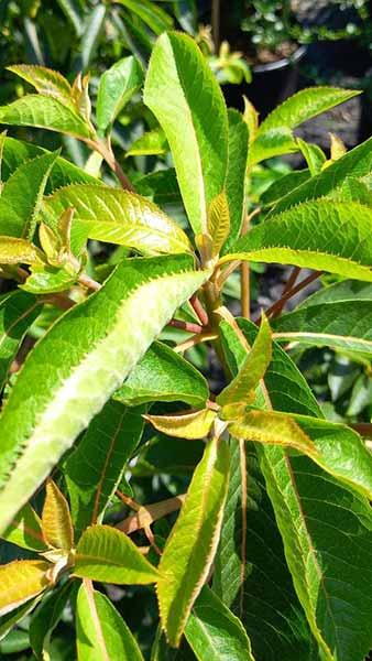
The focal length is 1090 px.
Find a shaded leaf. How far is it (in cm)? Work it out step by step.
Pixel: (193, 540)
Endpoints: (168, 641), (219, 439)
Size in the image = √((219 − 168)² + (641 − 439)²) = 208 px
Actual size ≈ 9.4 cm
Depth = focal length × actual size / size in the image = 1090 × 9.4 / 208 = 49.3 cm
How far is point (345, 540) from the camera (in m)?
0.553
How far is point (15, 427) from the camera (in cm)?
43.7
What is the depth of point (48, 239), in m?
0.527
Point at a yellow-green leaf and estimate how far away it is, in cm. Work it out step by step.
Pixel: (115, 219)
Endpoints: (44, 199), (188, 240)
Size in the image = √((188 − 44)² + (240 − 199)²) = 150 px
Actual size ≈ 7.2 cm
Depth = focal length × actual size / size in the image = 1090 × 7.2 / 150 = 52.3 cm
